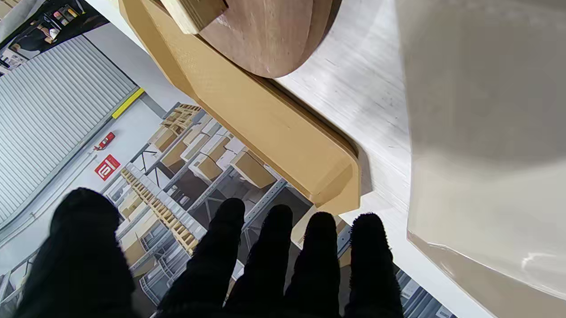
Query: How far from the camera would you say the spot at (x=336, y=130) is? I need it in cm. Round it. Use a full sentence.
Result: The picture puts the spot at (x=336, y=130) at a depth of 24 cm.
Query: Could you estimate how far the spot at (x=364, y=68) is from the camera? I need it in cm. Round it. Use a full sentence.
Result: The spot at (x=364, y=68) has a depth from the camera of 16 cm.
Query: Camera distance of the spot at (x=527, y=16)? I need it in cm. Round it. Use a full sentence.
Result: The range from the camera to the spot at (x=527, y=16) is 8 cm.
Query: If I'm looking through this camera, how far away is the spot at (x=381, y=144)? I need it in cm. Round it. Use a full sentence.
Result: From the viewpoint of this photo, the spot at (x=381, y=144) is 21 cm away.
Query: The spot at (x=557, y=174) is how far from the camera? I need it in cm. Round it. Use a full sentence.
Result: The spot at (x=557, y=174) appears at a camera distance of 12 cm.
